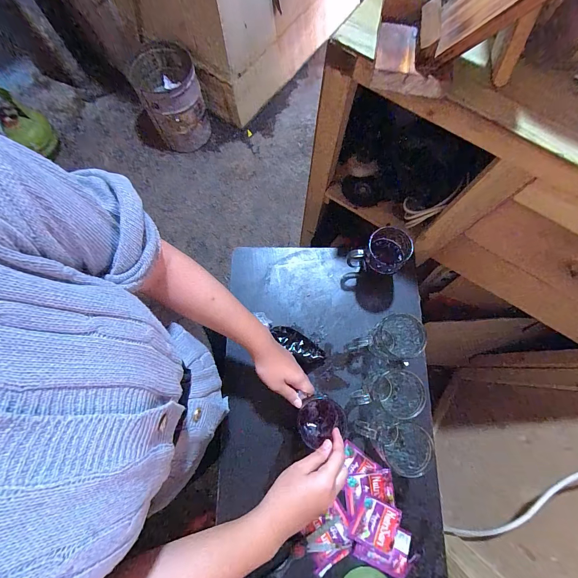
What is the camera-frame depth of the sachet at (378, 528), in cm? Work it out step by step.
Edges: (350, 523), (394, 540)
Physical span parallel to the image plane ≈ 8.0 cm
Span in the image = √((394 - 350)² + (540 - 523)²) = 47 px
Focal length ≈ 300 px
Depth = focal length · physical span / span in the image = 300 · 8.0 / 47 = 51.1 cm
